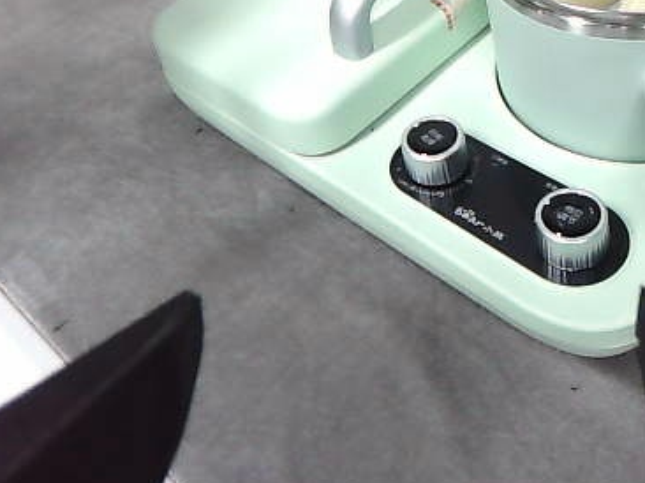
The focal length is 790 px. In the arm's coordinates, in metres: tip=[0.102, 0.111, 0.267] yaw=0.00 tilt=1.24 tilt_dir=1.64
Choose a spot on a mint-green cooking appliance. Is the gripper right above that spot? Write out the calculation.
Mint-green cooking appliance: at (367, 189)
Going straight down, the gripper lands: below the picture
Error right in the picture: about -0.061 m
Error up in the picture: about 0.219 m
Picture right, in the arm's axes = (cos(yaw), sin(yaw)) = (cos(0.00), sin(0.00)) = (1.000, 0.000)
Picture up, in the arm's axes = (-sin(yaw), cos(yaw)) = (0.000, 1.000)
Move = error right * picture right + error up * picture up = -0.061 * (1.000, 0.000) + 0.219 * (0.000, 1.000) = (-0.061, 0.219) m
New position = tip + move = (0.102, 0.111) + (-0.061, 0.219) = (0.041, 0.330) m
Distance to move = sqrt((-0.061)^2 + 0.219^2) = 0.227 m
Lined up (within 0.02 m)? 0.227 >= 0.02, so no
